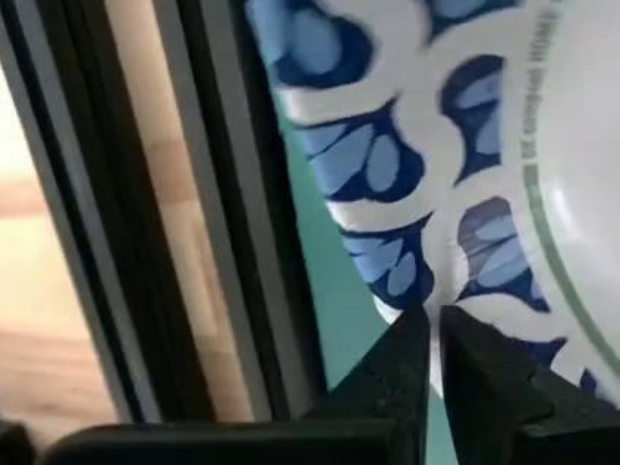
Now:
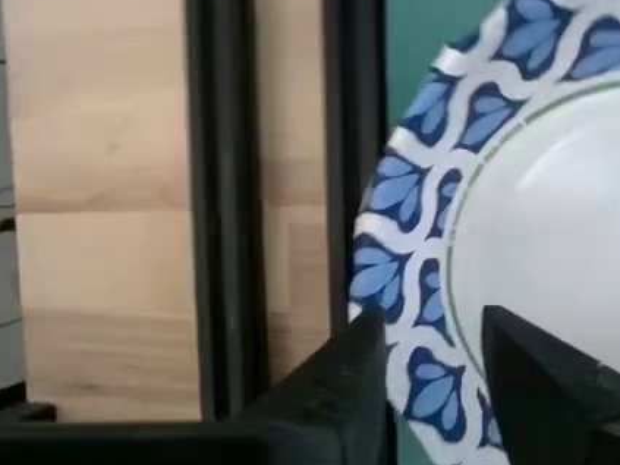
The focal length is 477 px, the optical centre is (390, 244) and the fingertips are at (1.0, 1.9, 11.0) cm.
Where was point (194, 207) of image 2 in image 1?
[51, 209]
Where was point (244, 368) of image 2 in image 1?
[156, 393]
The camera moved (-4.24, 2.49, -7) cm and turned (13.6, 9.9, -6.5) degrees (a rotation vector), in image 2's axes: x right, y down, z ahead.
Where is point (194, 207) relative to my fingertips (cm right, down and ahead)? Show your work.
Match in image 1: (51, 209)
Lens distortion: small
With the camera's turn undone = (51, 209) rotated by (-13.6, -9.9, 6.5) degrees = (-92, 277)
Shift in x = -92 - 194 = -286 px
Pixels from centre = -92 - 390 = -482 px
Depth = (focal length * move right - pixels from centre * move ahead) / shift = (477 * (-4.24) - (-482) * (-7)) / (-286) = (-2022.48 - 3374) / (-286) = -5396.48 / (-286) = 18.9 cm
Right of the camera = (x - centre x) * depth / focal length = (194 - 390) * 18.9 / 477 = -7.8 cm
Down from the camera = (y - centre y) * depth / focal length = (207 - 244) * 18.9 / 477 = -1.5 cm
Offset = (right, down, depth) - fingertips = (-7.8, -1.5, 18.9) - (1.0, 1.9, 11.0) = (-8.8, -3.4, 7.9) cm
Between the fingers? no
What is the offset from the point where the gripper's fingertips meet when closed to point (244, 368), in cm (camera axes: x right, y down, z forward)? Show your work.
Match in image 1: (156, 393)
Lens distortion: small
With the camera's turn undone = (156, 393) rotated by (-13.6, -9.9, 6.5) degrees = (-20, 517)
Shift in x = -20 - 244 = -264 px
Pixels from centre = -20 - 390 = -410 px
Depth = (focal length * move right - pixels from centre * move ahead) / shift = (477 * (-4.24) - (-410) * (-7)) / (-264) = (-2022.48 - 2870) / (-264) = -4892.48 / (-264) = 18.5 cm
Right of the camera = (x - centre x) * depth / focal length = (244 - 390) * 18.5 / 477 = -5.7 cm
Down from the camera = (y - centre y) * depth / focal length = (368 - 244) * 18.5 / 477 = 4.8 cm
Offset = (right, down, depth) - fingertips = (-5.7, 4.8, 18.5) - (1.0, 1.9, 11.0) = (-6.7, 2.9, 7.5) cm
Between the fingers? no
